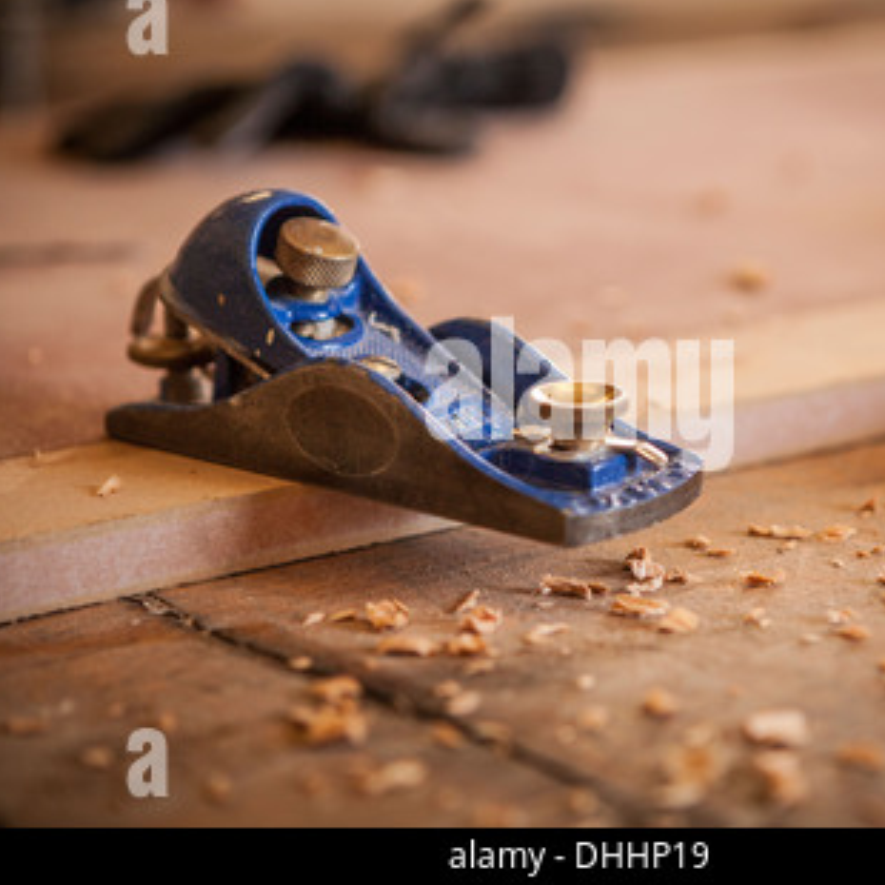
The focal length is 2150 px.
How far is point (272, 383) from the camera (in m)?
0.55
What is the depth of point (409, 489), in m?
0.54
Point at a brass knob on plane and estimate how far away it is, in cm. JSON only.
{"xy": [315, 255], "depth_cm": 55.2}
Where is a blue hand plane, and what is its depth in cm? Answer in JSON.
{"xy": [381, 386], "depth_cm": 52.8}
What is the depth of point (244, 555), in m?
0.56
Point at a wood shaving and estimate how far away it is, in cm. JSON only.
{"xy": [329, 723], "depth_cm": 47.9}
